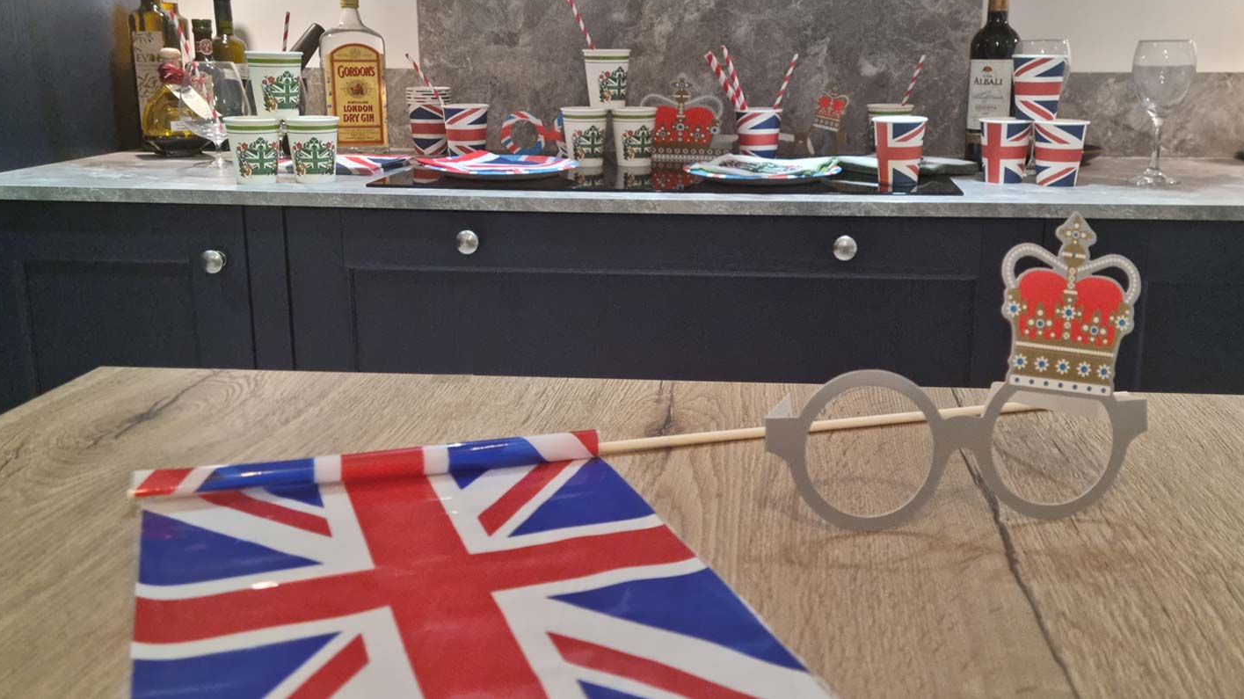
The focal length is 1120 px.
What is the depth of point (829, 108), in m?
2.205
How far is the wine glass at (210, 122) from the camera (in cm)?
208.4
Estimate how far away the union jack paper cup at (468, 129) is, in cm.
218.4
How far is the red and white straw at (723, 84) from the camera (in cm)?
223.2
